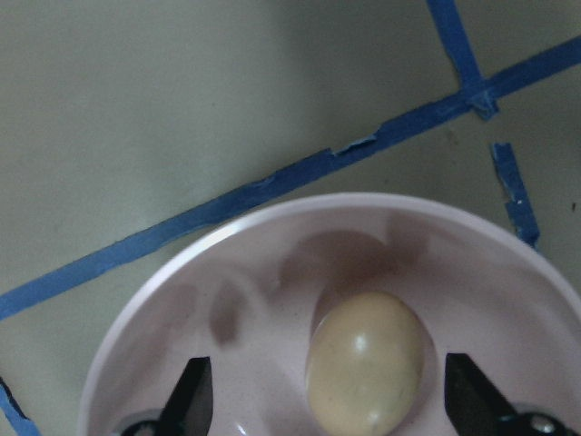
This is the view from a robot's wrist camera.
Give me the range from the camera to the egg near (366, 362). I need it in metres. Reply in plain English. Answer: 0.147 m or so.
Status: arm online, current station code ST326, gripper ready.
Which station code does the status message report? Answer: The status message reports station code ST326.
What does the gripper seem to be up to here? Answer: It seems to be either picking up a rounded, yellowish object from a dish or placing it there.
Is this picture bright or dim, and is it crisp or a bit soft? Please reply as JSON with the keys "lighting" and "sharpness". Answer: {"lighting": "dim", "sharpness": "a bit soft"}
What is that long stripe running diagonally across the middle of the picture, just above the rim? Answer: It looks like a strip of blue tape stuck to the grey surface.
